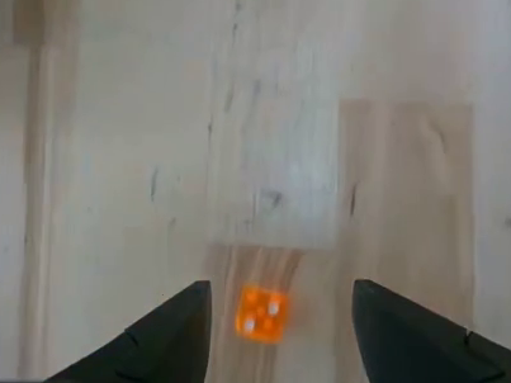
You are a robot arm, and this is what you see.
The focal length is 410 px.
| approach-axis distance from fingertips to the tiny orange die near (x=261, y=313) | 10 millimeters |
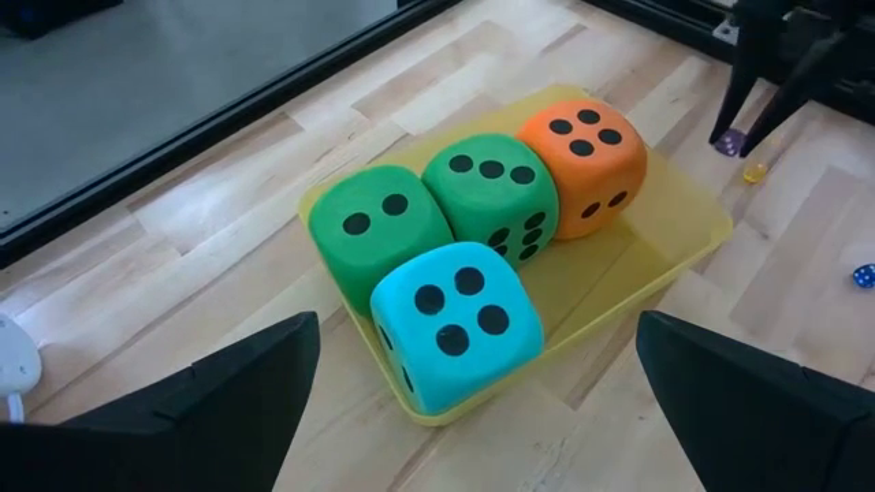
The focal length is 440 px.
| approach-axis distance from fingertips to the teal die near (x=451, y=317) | 114 millimeters |
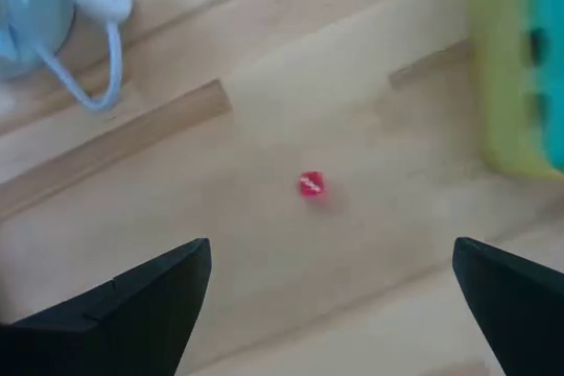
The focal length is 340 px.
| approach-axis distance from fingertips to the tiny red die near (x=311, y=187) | 96 millimeters |
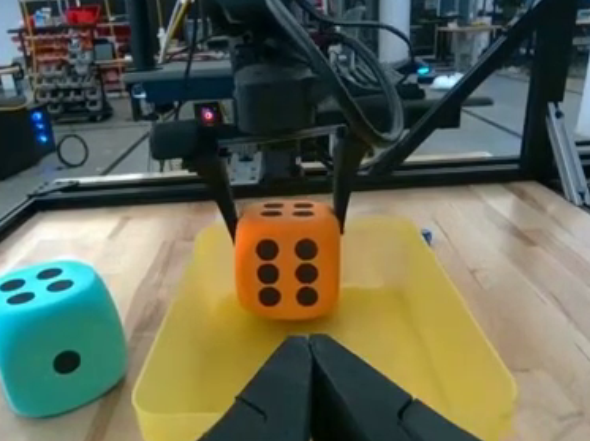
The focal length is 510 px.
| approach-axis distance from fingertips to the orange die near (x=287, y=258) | 271 millimeters |
